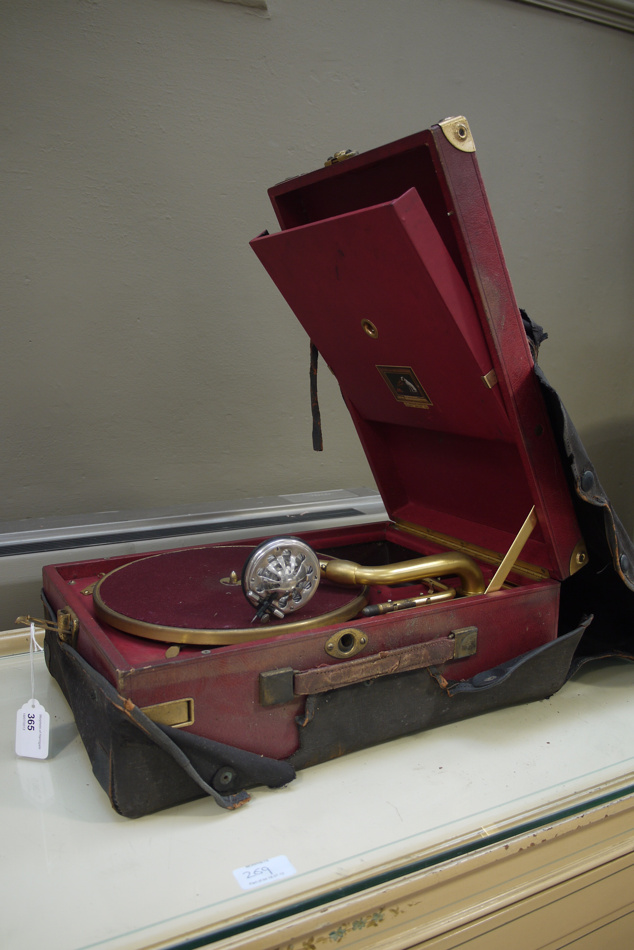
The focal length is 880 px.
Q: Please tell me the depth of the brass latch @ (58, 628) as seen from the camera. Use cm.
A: Approximately 73.3 centimeters.
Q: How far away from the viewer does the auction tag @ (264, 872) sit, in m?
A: That's 0.582 meters.
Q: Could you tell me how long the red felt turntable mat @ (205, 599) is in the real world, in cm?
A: Approximately 22.2 centimeters.
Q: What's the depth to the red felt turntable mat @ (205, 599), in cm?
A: Depth: 73.6 centimeters.
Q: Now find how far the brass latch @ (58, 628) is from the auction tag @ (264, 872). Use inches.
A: roughly 10.7 inches
